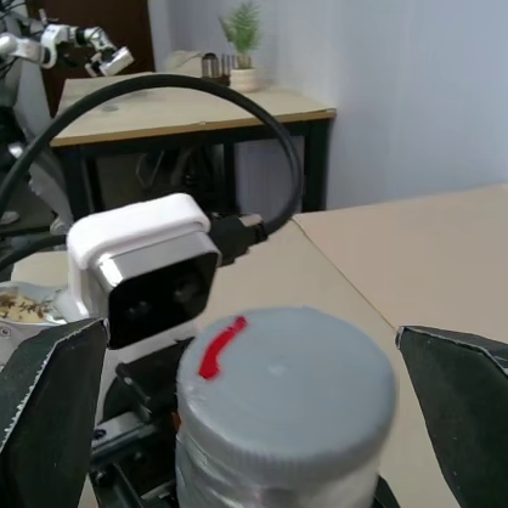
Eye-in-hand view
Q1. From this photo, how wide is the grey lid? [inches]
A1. ~1.7 in

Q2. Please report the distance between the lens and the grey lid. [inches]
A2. ~3.5 in

